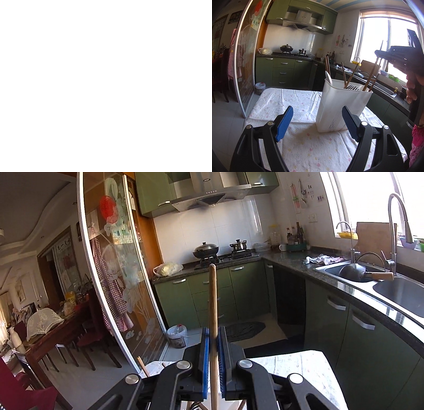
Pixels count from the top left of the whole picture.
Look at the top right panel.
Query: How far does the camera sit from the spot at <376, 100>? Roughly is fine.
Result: Close to 588 millimetres.
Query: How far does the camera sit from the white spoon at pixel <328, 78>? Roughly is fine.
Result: Close to 184 millimetres.
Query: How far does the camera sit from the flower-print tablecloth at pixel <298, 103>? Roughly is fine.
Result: Close to 351 millimetres.
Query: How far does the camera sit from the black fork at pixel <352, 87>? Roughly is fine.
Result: Close to 241 millimetres.
